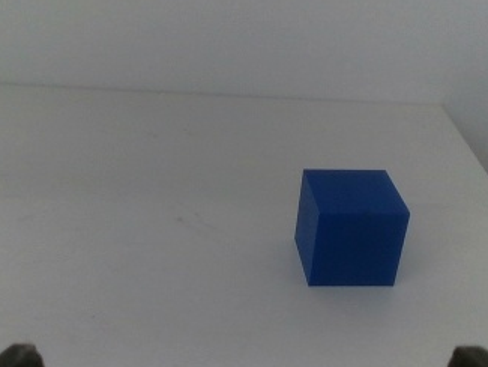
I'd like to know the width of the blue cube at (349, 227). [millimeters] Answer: approx. 67 millimeters
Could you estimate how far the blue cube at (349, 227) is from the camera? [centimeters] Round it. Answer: approx. 38 centimeters
